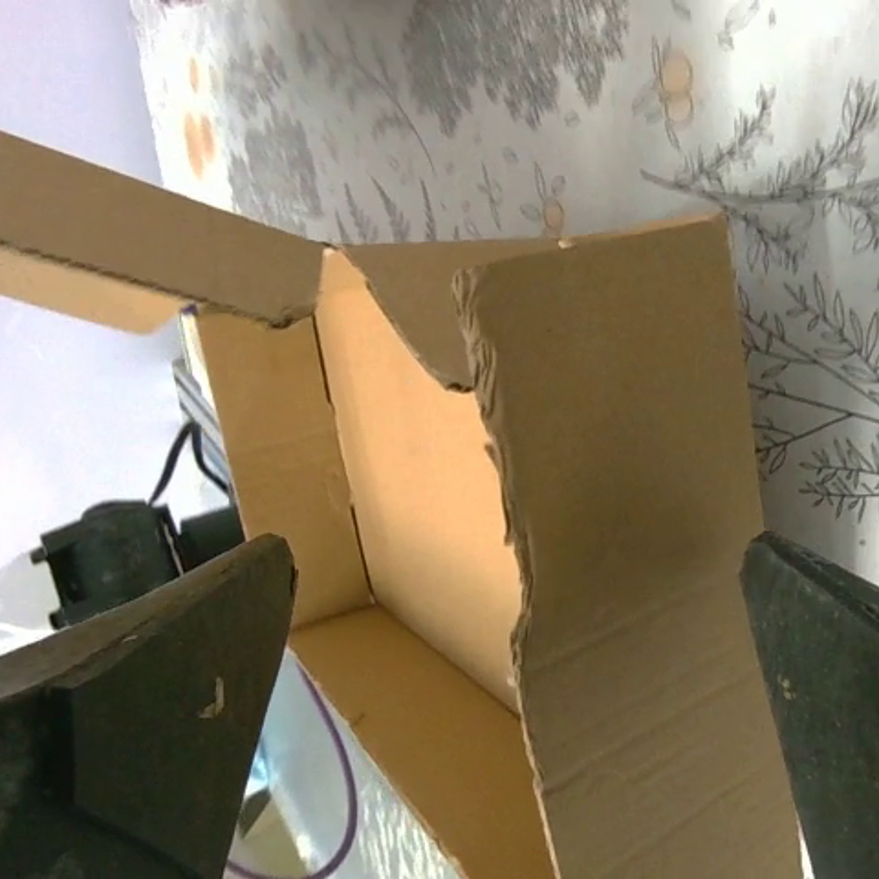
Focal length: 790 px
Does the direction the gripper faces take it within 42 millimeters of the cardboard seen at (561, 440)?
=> Yes
